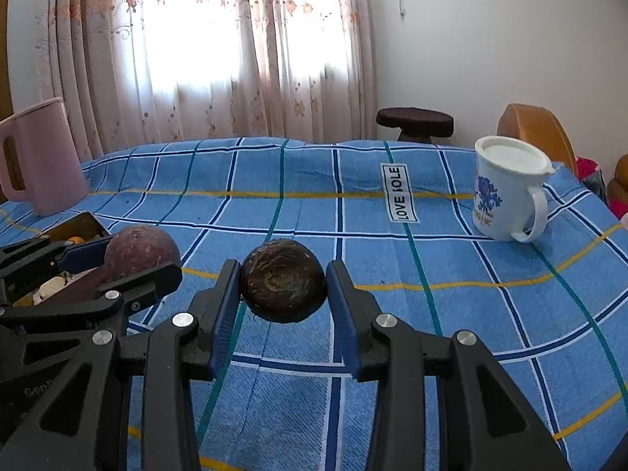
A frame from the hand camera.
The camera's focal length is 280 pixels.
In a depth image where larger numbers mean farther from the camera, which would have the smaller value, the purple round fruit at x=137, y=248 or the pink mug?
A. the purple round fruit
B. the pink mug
A. the purple round fruit
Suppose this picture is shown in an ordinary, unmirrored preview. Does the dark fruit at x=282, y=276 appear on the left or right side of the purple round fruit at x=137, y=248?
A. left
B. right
B. right
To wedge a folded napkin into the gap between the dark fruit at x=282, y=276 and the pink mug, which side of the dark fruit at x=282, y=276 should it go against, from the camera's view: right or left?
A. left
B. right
A. left
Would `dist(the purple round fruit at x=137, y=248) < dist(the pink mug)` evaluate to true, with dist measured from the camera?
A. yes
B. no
A. yes
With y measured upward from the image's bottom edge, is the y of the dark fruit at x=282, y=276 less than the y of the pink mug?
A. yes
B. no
A. yes
